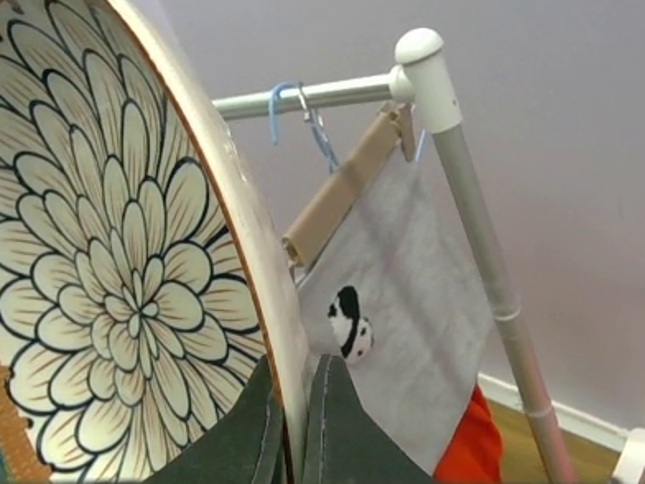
Let me know the depth of the surface at 129,409. Give it in cm. Number only. 23.0
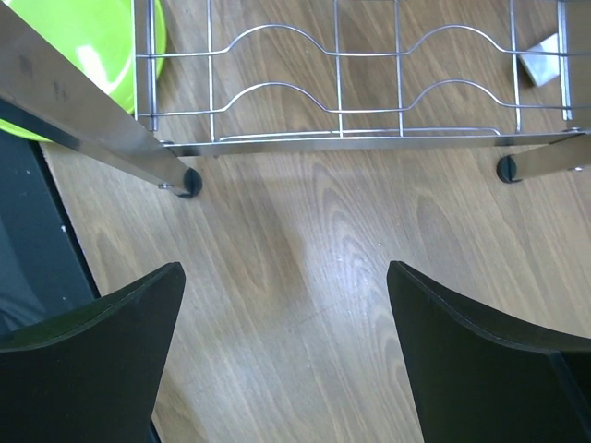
Let me know the depth of the surface at 327,136. Give it in cm. Number only. 28.5
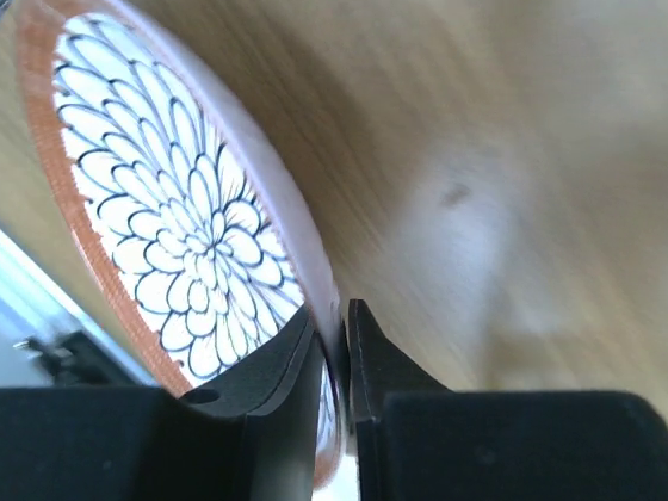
Let me know the depth of the surface at 277,24. Give it in cm. Number only. 18.3
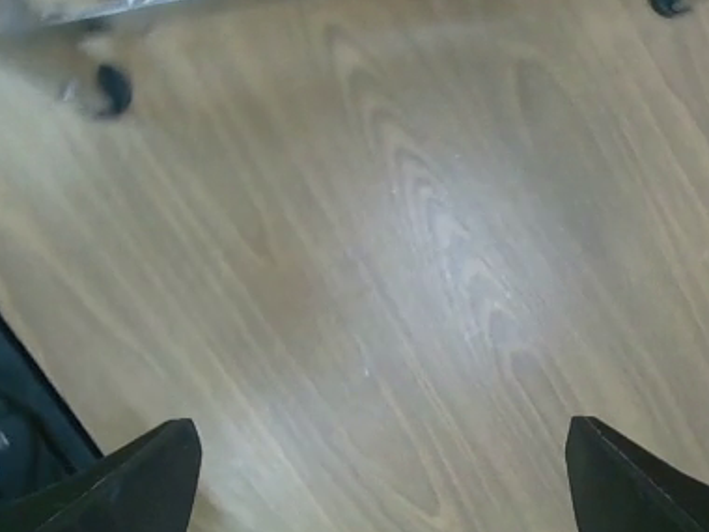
Let me know the depth of the surface at 297,428. Give it in cm. Number only. 34.7
